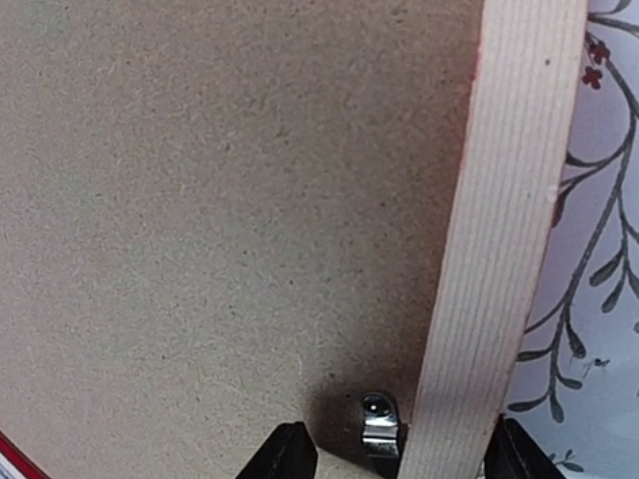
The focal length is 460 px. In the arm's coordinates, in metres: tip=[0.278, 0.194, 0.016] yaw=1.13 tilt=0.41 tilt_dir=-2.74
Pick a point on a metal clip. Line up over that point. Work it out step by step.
Metal clip: at (379, 416)
Spot straight below the gripper: (395, 443)
Offset right in the image: about -0.007 m
Offset up in the image: about 0.000 m
Image right, in the arm's axes = (cos(yaw), sin(yaw)) = (cos(1.13), sin(1.13)) = (0.427, 0.904)
Image up, in the arm's axes = (-sin(yaw), cos(yaw)) = (-0.904, 0.427)
Move = offset right * image right + offset up * image up = -0.007 * (0.427, 0.904) + 0.000 * (-0.904, 0.427) = (-0.003, -0.006) m
New position = tip + move = (0.278, 0.194) + (-0.003, -0.006) = (0.275, 0.188) m
Distance to move = sqrt((-0.003)^2 + (-0.006)^2) = 0.007 m
Lined up before moving (within 0.02 m)? 0.007 < 0.02, so yes
